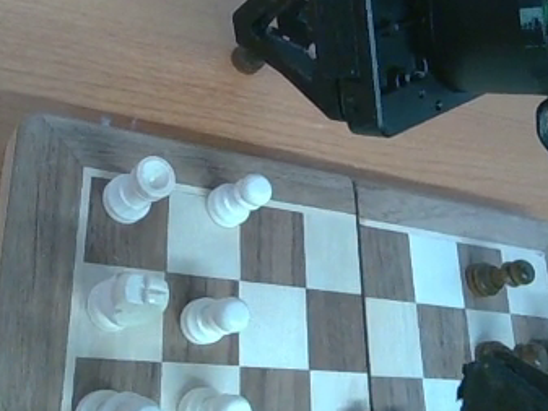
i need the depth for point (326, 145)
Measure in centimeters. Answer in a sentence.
In camera coordinates, point (326, 145) has a depth of 31.7 centimeters.

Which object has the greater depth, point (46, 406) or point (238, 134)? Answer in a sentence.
Between point (46, 406) and point (238, 134), the object deeper in the scene is point (238, 134).

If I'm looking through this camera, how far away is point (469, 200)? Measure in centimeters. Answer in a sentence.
The distance between the lens and point (469, 200) is 36.3 centimeters.

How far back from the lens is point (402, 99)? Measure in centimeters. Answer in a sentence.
The camera is separated from point (402, 99) by 20.0 centimeters.

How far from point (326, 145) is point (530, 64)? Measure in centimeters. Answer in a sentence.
The distance separating point (530, 64) and point (326, 145) is roughly 14.2 centimeters.

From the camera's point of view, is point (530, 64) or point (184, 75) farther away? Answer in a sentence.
Given point (184, 75) and point (530, 64), the farther one from the lens is point (184, 75).

